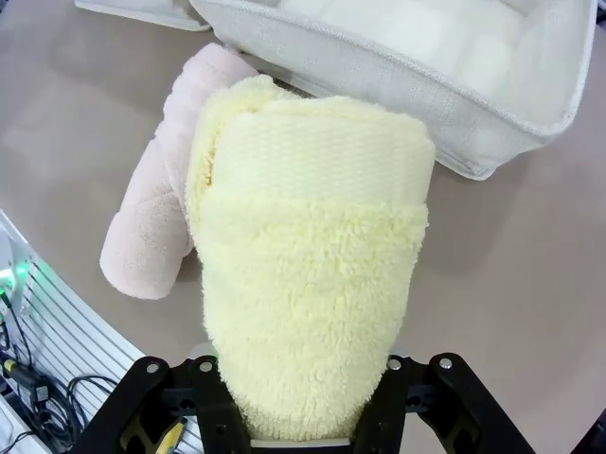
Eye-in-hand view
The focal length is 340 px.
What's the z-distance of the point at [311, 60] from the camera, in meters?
Looks like 0.21 meters.

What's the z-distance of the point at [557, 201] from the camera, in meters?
Looks like 0.26 meters.

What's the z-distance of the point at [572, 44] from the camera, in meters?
Looks like 0.15 meters.

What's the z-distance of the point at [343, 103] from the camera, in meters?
Looks like 0.08 meters.

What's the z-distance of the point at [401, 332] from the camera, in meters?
Looks like 0.29 meters.

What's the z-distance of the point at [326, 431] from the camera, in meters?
Looks like 0.09 meters.

